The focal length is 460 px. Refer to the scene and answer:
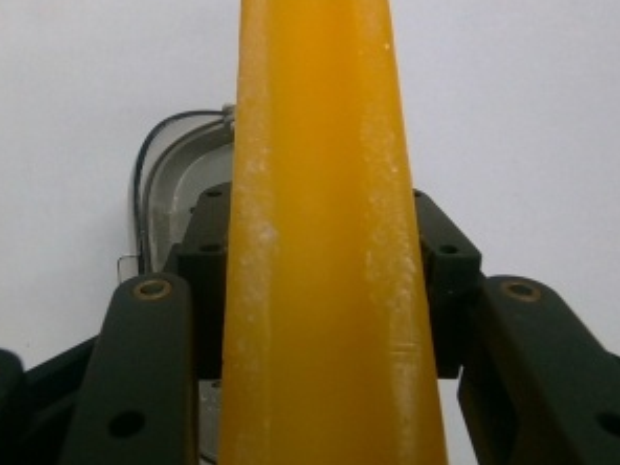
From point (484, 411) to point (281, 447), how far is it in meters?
0.035

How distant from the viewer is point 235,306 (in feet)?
0.237

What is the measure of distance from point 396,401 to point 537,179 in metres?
0.201

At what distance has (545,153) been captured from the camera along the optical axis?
0.783ft

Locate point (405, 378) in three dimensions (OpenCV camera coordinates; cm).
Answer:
(1.4, 2.2, 6.9)

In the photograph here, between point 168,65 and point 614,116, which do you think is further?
point 614,116

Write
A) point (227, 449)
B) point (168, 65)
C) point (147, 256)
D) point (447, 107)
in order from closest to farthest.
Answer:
1. point (227, 449)
2. point (147, 256)
3. point (168, 65)
4. point (447, 107)

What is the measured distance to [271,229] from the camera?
7.5 cm

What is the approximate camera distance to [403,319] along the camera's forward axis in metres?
0.072

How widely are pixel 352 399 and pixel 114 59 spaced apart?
204 mm

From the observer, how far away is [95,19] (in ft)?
0.696

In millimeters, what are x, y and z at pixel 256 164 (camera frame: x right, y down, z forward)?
(-9, -12, 80)

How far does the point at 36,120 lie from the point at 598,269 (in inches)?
10.78

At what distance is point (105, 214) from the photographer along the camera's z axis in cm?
19.3

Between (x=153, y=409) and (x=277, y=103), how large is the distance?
0.182 feet

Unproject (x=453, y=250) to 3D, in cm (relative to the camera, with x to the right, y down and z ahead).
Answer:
(2.6, 0.3, 8.4)

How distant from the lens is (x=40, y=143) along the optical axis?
0.640 feet

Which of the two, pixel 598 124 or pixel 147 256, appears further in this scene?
pixel 598 124

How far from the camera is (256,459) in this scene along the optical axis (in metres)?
0.064

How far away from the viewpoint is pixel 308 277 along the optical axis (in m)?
0.073

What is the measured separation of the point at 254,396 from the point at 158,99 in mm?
178

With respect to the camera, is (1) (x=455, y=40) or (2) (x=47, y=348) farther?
(1) (x=455, y=40)

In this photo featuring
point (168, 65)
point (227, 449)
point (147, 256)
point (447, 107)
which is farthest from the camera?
point (447, 107)
